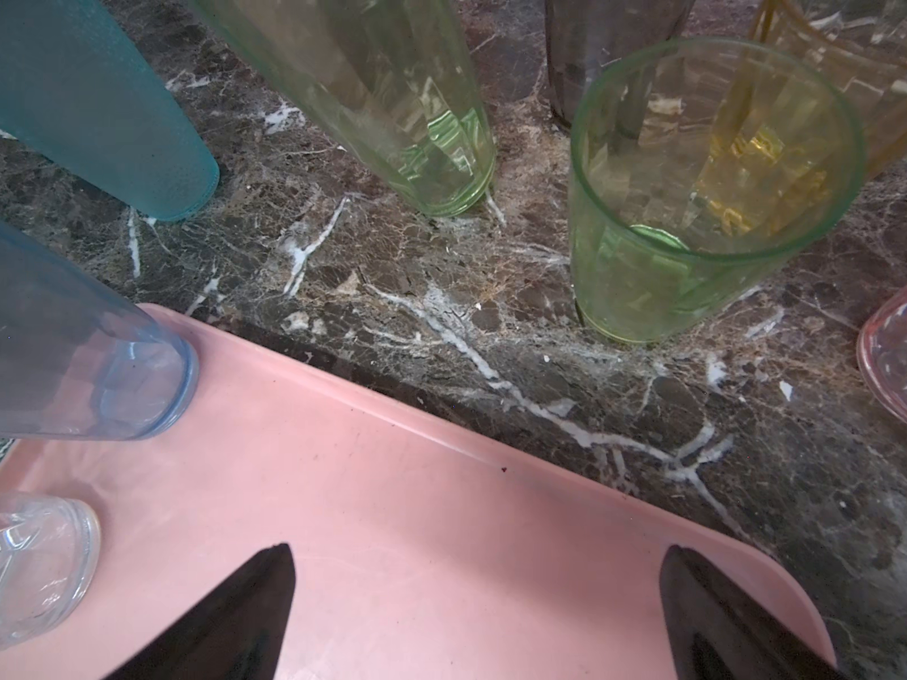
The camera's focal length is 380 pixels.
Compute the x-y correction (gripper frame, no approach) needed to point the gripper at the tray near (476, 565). The gripper should go 3 millimeters right and 67 millimeters down.
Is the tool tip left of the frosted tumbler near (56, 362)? No.
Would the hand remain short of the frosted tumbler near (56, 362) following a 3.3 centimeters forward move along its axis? Yes.
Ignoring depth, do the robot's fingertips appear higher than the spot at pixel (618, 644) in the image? Yes.
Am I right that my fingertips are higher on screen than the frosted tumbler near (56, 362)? No.
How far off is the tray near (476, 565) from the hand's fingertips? 84 millimeters, roughly.
